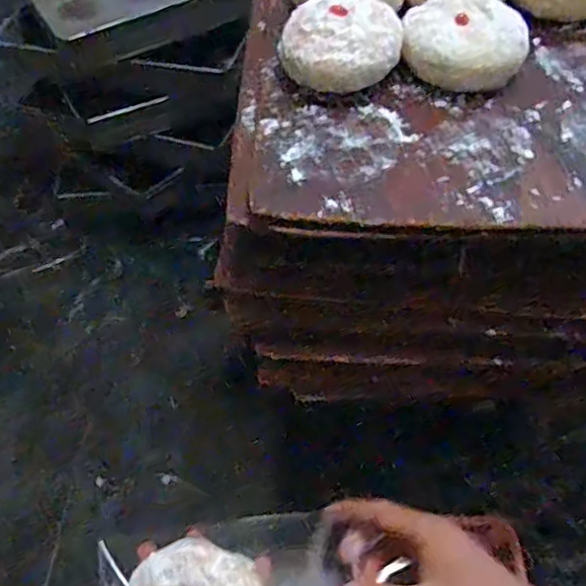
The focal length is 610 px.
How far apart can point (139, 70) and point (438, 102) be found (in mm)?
687

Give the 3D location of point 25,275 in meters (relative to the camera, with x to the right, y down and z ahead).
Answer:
(-0.492, -0.032, 1.102)

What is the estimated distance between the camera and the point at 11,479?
2.809 ft

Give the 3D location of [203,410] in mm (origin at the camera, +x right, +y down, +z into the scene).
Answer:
(-132, 172, 888)

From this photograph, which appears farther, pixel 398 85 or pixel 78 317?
pixel 78 317

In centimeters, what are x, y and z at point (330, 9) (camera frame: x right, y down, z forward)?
(2.6, -20.5, 44.8)

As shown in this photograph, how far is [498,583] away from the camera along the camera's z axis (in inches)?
13.86

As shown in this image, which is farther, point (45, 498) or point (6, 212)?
point (6, 212)

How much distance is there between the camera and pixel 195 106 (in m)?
1.013

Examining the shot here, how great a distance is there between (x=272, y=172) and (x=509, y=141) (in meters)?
0.164

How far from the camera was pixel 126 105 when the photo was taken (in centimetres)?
101.6

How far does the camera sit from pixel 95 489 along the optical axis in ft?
2.792

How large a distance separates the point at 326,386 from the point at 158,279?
23.12 inches

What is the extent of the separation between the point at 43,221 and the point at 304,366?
2.782 feet

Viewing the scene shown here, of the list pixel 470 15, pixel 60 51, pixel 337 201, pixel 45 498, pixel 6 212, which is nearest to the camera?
pixel 337 201

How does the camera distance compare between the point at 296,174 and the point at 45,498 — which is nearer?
the point at 296,174

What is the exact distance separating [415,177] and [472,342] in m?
0.149

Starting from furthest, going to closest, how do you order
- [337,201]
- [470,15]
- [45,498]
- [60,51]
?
[60,51], [45,498], [470,15], [337,201]

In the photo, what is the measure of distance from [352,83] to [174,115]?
646mm

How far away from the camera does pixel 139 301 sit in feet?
3.353

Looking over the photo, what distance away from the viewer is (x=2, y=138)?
121.6 cm

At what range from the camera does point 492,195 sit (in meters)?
0.397

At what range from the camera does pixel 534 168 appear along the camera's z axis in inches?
16.20
